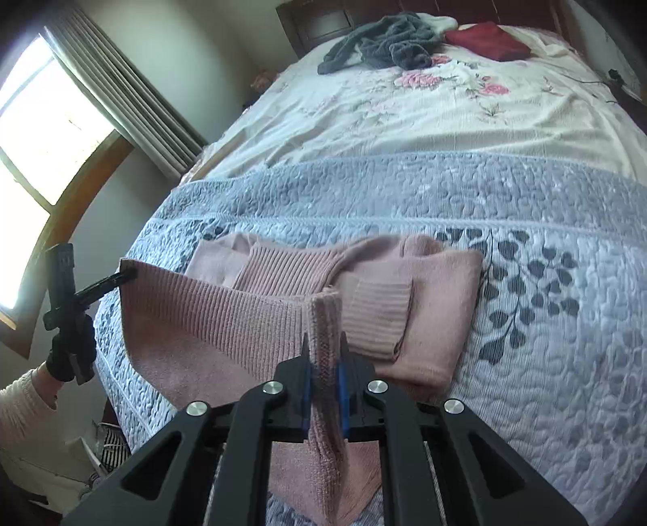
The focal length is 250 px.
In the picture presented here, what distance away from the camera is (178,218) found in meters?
0.666

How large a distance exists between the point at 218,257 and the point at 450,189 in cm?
41.7

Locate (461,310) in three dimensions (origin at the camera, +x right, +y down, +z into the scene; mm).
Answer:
(134, 34, 213)

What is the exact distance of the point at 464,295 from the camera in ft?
0.716

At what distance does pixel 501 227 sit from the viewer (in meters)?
0.250

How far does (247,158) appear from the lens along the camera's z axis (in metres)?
0.667

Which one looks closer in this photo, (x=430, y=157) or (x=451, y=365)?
(x=451, y=365)

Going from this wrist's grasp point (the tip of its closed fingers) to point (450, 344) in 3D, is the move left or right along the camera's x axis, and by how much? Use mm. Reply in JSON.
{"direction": "right", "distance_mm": 115}

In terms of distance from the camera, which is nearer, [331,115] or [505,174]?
[505,174]

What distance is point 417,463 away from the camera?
44 mm

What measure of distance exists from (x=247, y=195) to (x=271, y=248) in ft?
0.690

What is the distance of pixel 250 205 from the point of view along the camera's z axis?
0.519 meters

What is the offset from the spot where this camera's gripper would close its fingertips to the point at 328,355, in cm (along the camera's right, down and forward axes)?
(0.1, -0.3, -2.9)

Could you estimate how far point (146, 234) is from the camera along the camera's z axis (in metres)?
0.716

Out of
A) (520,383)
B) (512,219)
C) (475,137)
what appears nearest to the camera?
(520,383)

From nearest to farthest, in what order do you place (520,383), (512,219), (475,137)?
(520,383), (512,219), (475,137)

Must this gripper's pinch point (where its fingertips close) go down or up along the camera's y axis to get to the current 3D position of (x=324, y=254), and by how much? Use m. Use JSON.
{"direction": "up", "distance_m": 0.066}

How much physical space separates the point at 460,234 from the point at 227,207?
1.591 ft

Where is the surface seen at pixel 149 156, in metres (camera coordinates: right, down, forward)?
(-0.972, -0.662, 1.010)

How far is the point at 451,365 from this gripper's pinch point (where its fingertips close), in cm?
13.7

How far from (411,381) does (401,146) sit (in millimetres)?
407

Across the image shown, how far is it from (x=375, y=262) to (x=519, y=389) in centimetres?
22.4

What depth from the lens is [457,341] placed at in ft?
0.659

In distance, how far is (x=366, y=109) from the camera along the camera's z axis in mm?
559

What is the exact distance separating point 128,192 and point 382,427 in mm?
1589

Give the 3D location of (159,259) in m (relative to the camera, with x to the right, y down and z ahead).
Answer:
(-0.468, -0.045, 0.595)

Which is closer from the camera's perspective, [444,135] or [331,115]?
[444,135]
